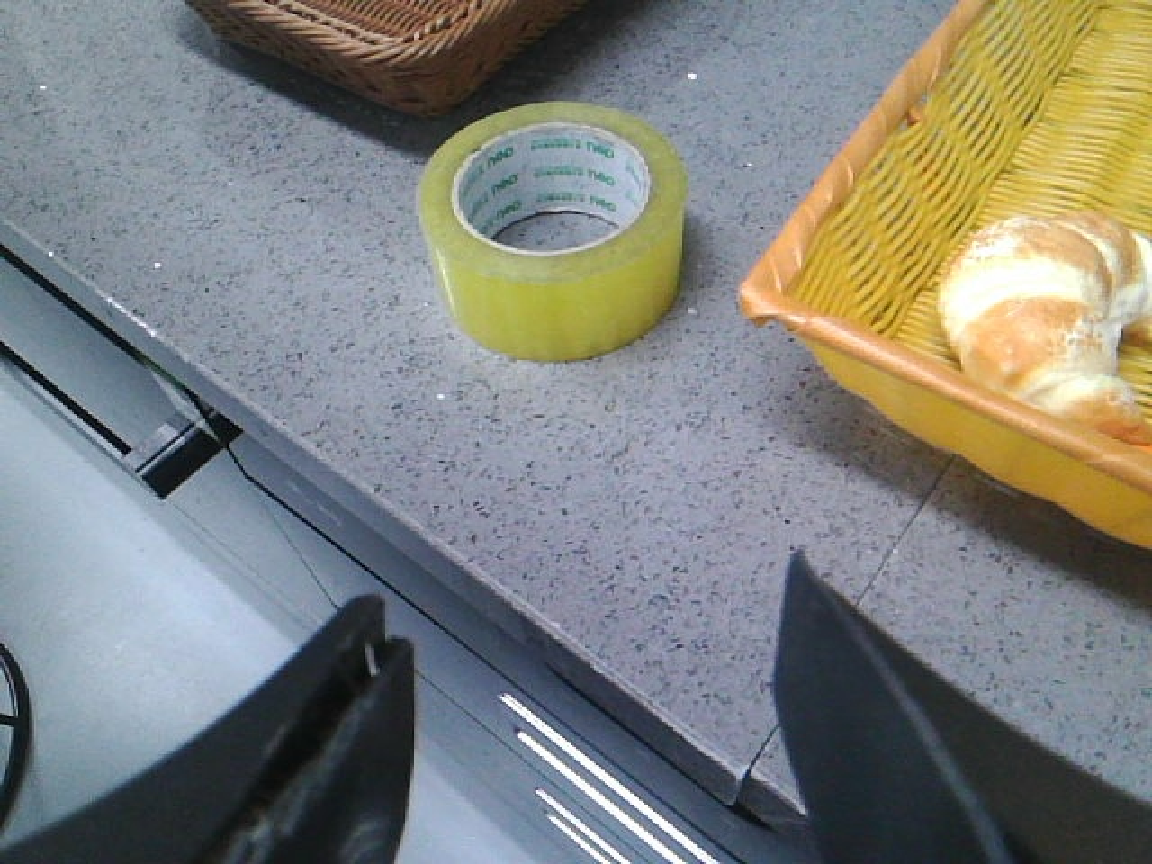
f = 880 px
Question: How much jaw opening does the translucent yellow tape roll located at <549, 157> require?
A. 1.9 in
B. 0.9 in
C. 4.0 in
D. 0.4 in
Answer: C

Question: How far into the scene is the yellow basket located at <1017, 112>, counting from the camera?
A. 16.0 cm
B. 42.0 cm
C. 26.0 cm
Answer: B

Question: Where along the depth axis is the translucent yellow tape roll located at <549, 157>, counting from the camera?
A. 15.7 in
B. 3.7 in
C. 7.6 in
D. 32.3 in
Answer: A

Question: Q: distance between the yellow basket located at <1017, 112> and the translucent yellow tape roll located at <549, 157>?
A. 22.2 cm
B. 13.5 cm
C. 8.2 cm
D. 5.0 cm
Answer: A

